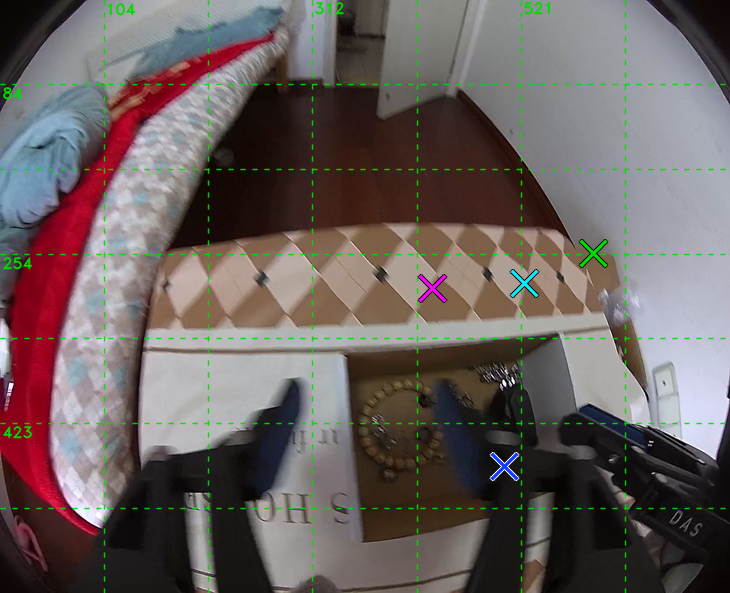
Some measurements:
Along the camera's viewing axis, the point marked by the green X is 61.1 centimetres out.
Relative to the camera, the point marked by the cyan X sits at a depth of 29.1 centimetres.
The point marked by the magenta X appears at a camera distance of 27.7 centimetres.
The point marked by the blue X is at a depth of 6.7 centimetres.
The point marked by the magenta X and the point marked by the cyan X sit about 12.1 centimetres from each other.
